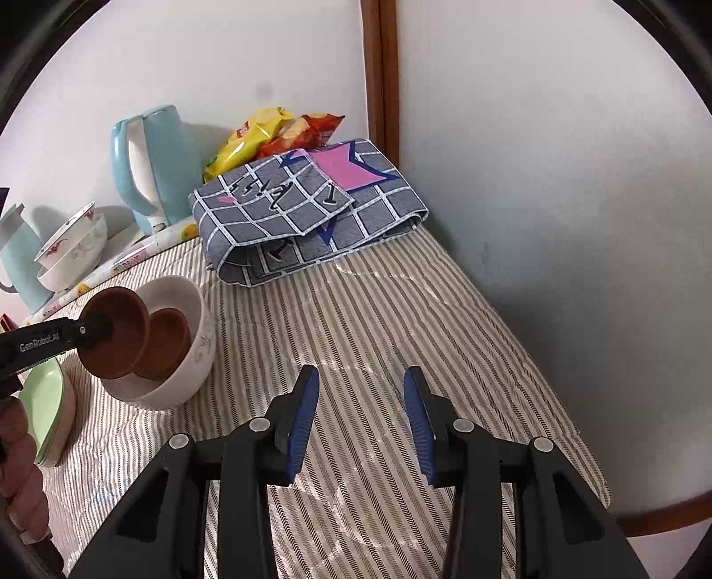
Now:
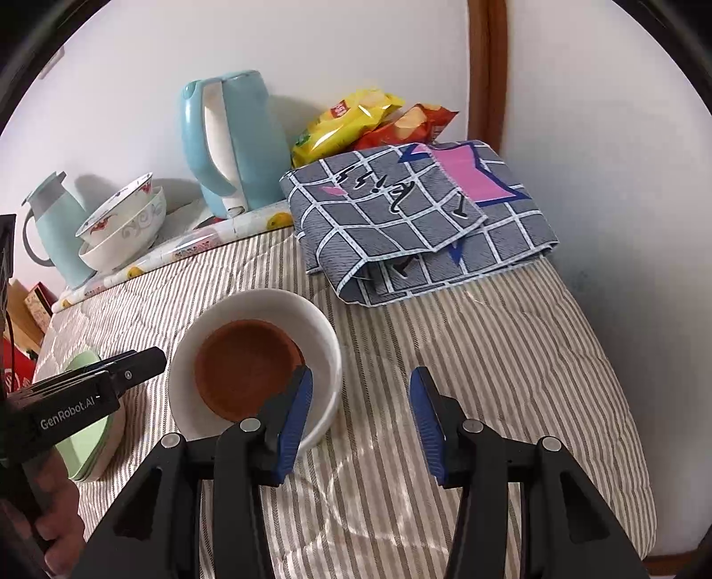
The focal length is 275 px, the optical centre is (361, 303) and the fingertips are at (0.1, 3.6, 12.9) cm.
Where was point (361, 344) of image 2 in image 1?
[242, 316]
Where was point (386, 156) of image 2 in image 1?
[270, 164]
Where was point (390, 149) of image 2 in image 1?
[273, 158]
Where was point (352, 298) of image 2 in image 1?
[233, 280]
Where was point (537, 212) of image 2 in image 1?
[406, 188]
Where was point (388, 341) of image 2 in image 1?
[262, 312]
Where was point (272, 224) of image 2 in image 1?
[185, 235]
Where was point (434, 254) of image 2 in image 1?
[305, 238]
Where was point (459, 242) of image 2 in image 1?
[329, 225]
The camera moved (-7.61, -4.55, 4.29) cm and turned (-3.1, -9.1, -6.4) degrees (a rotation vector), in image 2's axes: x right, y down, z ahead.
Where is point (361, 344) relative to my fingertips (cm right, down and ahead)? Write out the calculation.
Same point in image 1: (242, 316)
Lens distortion: too large to triangulate
Depth ≈ 22.6 cm
Right of the camera = (x - centre x) · depth / focal length = (361 - 361) · 22.6 / 275 = 0.0 cm
Down from the camera = (y - centre y) · depth / focal length = (344 - 303) · 22.6 / 275 = 3.4 cm
Offset = (right, down, depth) - fingertips = (0.0, 3.4, 22.6) - (0.1, 3.6, 12.9) = (-0.1, -0.2, 9.7) cm
Between the fingers? no
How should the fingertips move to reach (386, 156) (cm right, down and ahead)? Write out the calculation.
Same point in image 1: (270, 164)
Lens distortion: too large to triangulate
Depth ≈ 27.2 cm
Right of the camera ≈ 2.8 cm
Down from the camera ≈ -16.4 cm
Offset = (right, down, depth) - fingertips = (2.8, -16.4, 27.2) - (0.1, 3.6, 12.9) = (2.7, -20.0, 14.3) cm
Between the fingers? no
